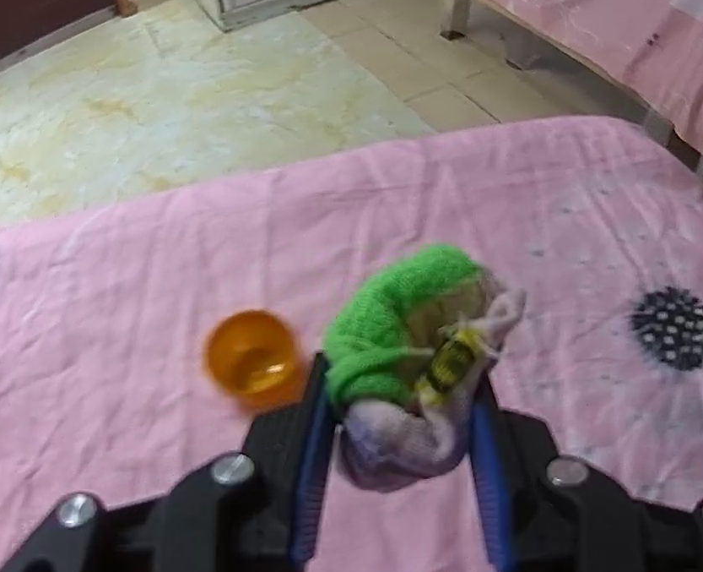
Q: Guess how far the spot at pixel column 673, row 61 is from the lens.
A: It's roughly 100.5 centimeters from the lens.
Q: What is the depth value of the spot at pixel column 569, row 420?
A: Around 20.7 centimeters.
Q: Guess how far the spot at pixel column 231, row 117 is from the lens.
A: Its depth is about 154.1 centimeters.
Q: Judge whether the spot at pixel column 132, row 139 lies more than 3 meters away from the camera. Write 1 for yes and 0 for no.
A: 0
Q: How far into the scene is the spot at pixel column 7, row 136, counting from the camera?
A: Roughly 161.7 centimeters from the viewpoint.
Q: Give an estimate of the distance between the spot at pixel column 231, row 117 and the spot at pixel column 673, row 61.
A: Estimated: 127.9 centimeters.
